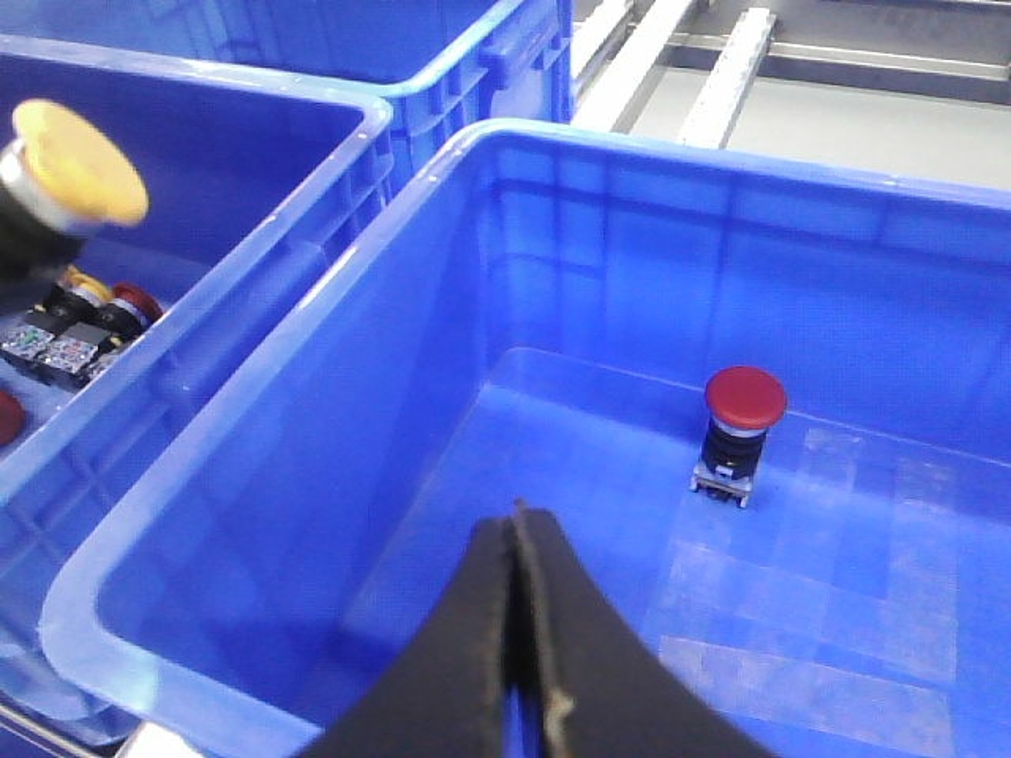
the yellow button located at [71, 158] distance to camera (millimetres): 214
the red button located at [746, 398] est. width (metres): 0.04
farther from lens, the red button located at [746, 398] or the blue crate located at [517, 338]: blue crate
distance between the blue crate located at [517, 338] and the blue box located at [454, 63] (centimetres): 18
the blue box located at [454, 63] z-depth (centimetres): 49
